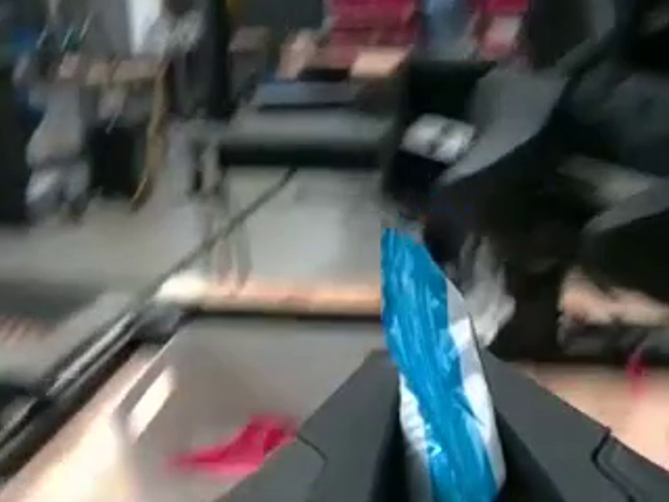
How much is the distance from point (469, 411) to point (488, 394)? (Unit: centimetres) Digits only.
0.7

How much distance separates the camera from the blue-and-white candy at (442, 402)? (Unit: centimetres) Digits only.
7.7

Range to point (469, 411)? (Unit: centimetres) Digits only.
7.7

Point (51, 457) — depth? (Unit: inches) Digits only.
19.1

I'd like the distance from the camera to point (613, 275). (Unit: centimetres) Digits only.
15.0

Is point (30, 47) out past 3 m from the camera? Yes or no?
yes

